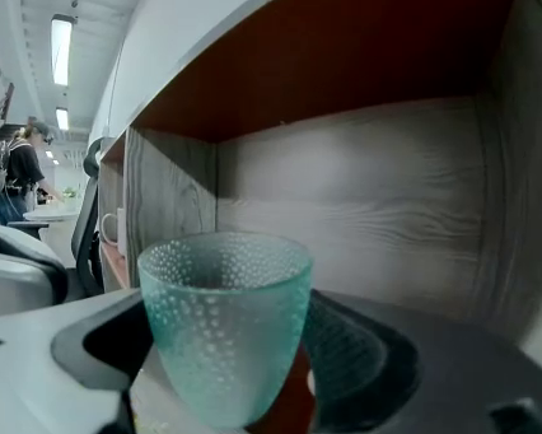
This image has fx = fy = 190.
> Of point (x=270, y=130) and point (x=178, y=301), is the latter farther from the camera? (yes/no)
No.
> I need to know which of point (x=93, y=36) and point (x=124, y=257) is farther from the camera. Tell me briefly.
Out of point (x=93, y=36) and point (x=124, y=257), the one further from the camera is point (x=93, y=36).
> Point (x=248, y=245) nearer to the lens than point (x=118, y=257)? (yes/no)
Yes.
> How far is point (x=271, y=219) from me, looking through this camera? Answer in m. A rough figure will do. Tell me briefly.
Along the camera's viewing axis, point (x=271, y=219) is 0.22 metres out.
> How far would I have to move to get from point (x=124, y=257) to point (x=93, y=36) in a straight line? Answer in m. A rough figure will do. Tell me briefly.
In the real scene, point (x=124, y=257) and point (x=93, y=36) are separated by 2.58 metres, point to point.
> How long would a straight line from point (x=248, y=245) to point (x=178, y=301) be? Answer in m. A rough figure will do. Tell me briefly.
The Euclidean distance from point (x=248, y=245) to point (x=178, y=301) measures 0.07 metres.
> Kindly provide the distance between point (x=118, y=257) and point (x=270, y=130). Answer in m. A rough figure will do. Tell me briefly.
distance from point (x=118, y=257) to point (x=270, y=130) is roughly 0.34 metres
